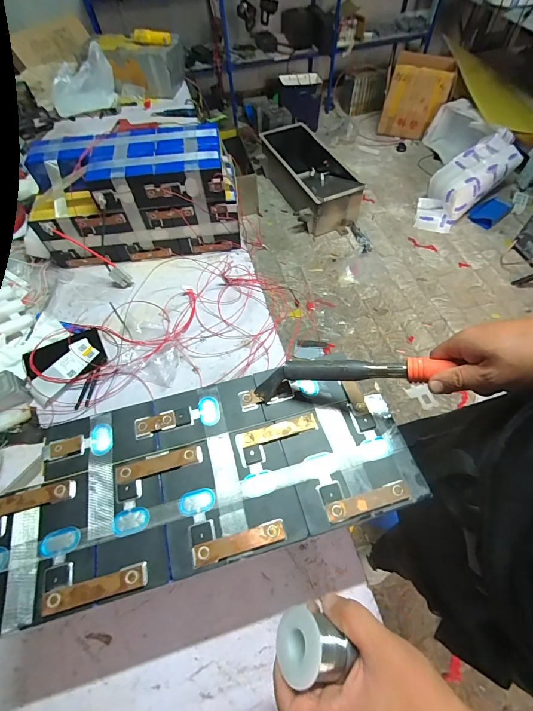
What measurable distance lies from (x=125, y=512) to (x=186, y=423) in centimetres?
12.6

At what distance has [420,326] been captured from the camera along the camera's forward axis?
1.613m

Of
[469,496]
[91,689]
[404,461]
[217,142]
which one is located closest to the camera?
[469,496]

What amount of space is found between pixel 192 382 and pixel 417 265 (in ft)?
5.247

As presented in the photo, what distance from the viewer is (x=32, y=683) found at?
47.9cm

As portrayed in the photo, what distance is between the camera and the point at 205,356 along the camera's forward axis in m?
0.748

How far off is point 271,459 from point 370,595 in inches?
11.59

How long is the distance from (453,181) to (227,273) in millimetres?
1730

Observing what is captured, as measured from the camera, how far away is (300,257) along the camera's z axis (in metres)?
1.903

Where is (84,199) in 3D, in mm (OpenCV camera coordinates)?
(-437, -375, 799)

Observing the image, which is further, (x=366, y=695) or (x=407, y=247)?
(x=407, y=247)

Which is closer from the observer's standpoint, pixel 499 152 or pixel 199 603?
pixel 199 603

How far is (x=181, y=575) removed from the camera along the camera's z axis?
37.0 cm

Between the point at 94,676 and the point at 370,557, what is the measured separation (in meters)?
0.860

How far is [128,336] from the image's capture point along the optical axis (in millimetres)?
781

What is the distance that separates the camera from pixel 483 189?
6.151 ft

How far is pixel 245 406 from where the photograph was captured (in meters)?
0.471

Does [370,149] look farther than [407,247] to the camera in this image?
Yes

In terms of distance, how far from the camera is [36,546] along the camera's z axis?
0.384 metres

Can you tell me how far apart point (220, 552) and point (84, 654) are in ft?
1.080

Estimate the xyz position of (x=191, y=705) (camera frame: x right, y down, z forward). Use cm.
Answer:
(-10.4, 48.7, 46.3)

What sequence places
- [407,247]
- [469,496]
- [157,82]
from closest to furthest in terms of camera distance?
[469,496] < [157,82] < [407,247]

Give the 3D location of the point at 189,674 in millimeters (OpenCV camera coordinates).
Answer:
(-110, 460, 479)
